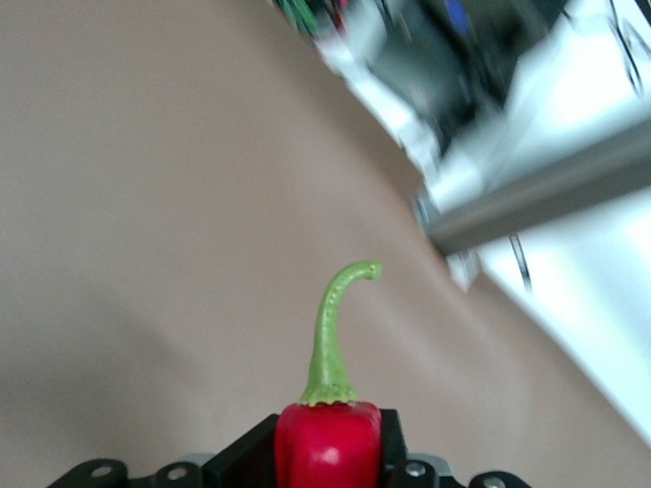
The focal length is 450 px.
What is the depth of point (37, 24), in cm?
24.3
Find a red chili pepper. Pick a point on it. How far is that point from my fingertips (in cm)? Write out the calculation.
Where the fingertips would meet: pixel (330, 452), depth ≈ 16.4 cm
Red chili pepper: pixel (327, 434), depth ≈ 12.6 cm
Forward = object depth − fingertip depth = 12.6 − 16.4 = -3.8 cm
Right of the fingertips ≈ 0.2 cm
Down from the fingertips ≈ -2.0 cm
Straight-line distance = √(forward² + right² + down²) = √((-3.8)² + 0.2² + (-2.0)²) = 4.3 cm
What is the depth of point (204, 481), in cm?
11.1
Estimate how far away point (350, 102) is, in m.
0.348
